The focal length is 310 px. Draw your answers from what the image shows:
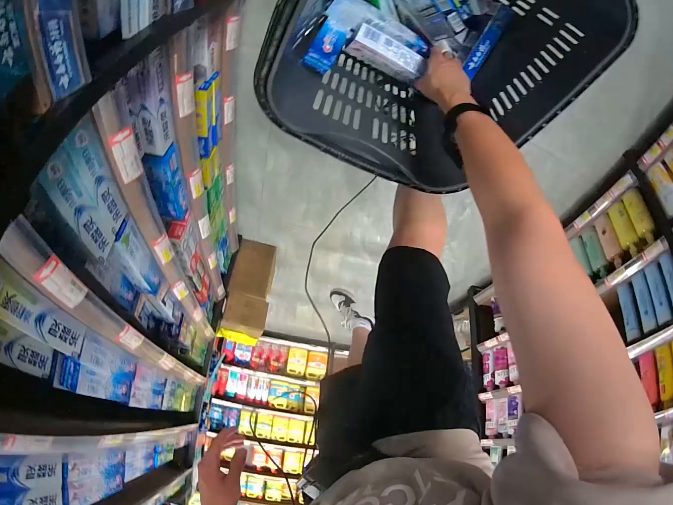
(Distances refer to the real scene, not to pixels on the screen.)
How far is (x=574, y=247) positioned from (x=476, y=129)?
99.2cm

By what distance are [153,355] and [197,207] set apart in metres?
0.392

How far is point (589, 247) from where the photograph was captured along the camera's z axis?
2.994 ft

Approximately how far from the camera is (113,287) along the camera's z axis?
1.552ft

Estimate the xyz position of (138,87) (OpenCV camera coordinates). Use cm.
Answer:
(-31.9, -26.4, 37.1)

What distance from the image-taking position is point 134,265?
1.575 feet

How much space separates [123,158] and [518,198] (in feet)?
1.572

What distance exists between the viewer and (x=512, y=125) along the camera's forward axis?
0.491 meters

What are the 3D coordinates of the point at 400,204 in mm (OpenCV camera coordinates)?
(141, -106, 668)

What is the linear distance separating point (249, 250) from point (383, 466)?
1281 millimetres

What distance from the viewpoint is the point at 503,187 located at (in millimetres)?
267

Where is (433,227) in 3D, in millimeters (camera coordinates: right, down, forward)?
(202, -51, 621)

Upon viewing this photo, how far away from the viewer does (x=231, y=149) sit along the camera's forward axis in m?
0.926

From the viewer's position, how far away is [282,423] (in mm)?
2343

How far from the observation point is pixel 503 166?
27.7 cm

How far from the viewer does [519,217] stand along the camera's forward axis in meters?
0.240
